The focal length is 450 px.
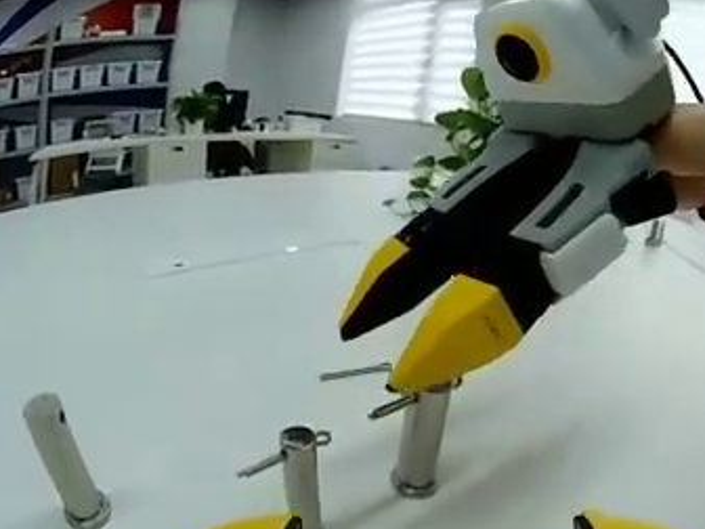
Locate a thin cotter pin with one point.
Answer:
(389, 408)

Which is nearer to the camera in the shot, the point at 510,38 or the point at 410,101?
the point at 510,38

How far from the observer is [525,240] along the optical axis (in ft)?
0.476

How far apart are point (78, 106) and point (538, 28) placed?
17.350 feet

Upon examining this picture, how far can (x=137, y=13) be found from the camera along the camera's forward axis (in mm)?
4073

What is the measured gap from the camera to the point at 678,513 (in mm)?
169

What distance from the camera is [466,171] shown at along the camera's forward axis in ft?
0.661

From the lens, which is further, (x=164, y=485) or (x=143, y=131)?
(x=143, y=131)

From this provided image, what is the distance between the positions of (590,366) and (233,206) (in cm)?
64.0

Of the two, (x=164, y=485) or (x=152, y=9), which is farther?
(x=152, y=9)

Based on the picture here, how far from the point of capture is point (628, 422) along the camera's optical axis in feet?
0.831

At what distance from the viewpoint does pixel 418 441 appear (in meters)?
0.188

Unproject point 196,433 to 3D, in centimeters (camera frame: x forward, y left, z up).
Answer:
(23.2, 9.3, -9.2)

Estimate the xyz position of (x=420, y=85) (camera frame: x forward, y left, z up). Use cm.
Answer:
(347.1, -51.2, 150.6)

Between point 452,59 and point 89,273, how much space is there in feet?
10.893

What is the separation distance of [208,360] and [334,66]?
15.226 feet

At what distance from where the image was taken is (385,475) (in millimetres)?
211

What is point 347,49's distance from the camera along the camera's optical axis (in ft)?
13.840
